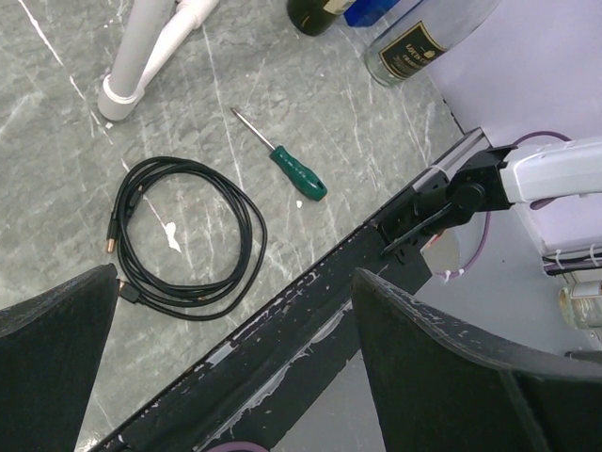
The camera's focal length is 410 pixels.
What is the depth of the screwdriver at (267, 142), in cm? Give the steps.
Real span ≈ 15.9 cm
Opposite edges: (232, 107), (322, 197)
Span in pixels = sqrt((322 - 232)^2 + (197 - 107)^2) = 127 px
Distance from the camera = focal length * real span / span in pixels = 410 * 15.9 / 127 = 51.3 cm
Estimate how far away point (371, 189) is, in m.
0.593
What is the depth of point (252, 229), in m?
0.476
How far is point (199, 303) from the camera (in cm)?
40.4
